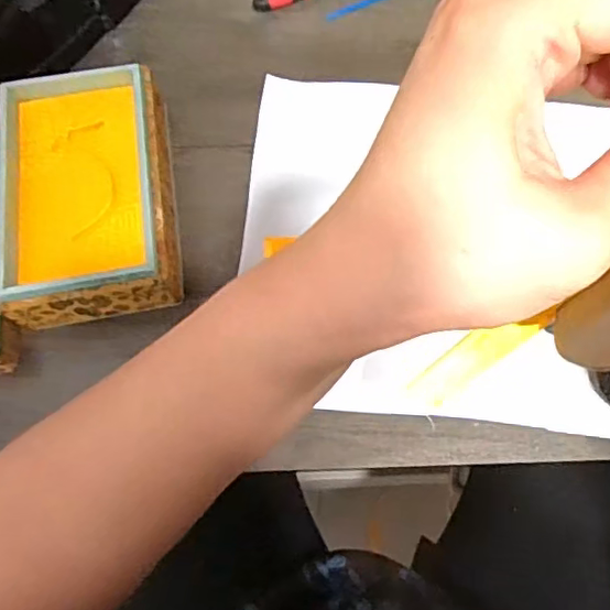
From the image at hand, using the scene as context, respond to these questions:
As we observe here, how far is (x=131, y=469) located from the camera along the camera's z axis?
0.23m

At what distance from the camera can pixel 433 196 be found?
0.15 m

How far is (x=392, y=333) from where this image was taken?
16.8 cm

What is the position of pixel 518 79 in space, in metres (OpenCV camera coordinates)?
(0.048, -0.051, 0.139)

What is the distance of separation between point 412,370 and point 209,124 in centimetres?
25.9

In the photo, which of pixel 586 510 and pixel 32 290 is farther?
pixel 586 510

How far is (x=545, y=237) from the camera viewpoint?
0.14 m

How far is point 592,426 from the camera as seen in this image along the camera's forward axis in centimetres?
41.5

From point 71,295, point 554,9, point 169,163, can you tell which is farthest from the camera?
point 169,163

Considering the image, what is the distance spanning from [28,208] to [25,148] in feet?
0.16

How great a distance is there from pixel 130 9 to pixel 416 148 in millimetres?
505

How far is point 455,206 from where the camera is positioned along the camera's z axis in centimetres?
14.5

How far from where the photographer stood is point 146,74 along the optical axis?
489 millimetres

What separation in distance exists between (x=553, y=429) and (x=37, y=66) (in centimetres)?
48.6

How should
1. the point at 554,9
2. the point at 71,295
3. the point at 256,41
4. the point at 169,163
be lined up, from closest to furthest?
the point at 554,9, the point at 71,295, the point at 169,163, the point at 256,41

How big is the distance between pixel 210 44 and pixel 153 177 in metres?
0.17

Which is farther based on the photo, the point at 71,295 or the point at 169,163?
the point at 169,163

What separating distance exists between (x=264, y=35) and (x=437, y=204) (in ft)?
1.52

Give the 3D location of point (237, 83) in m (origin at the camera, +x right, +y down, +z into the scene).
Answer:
(-0.055, -0.187, 0.542)

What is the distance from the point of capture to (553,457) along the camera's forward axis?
42.1 centimetres

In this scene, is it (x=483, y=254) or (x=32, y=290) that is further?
(x=32, y=290)

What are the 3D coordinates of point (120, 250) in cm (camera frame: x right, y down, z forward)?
(-12.2, -3.8, 44.9)

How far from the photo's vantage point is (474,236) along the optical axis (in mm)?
145
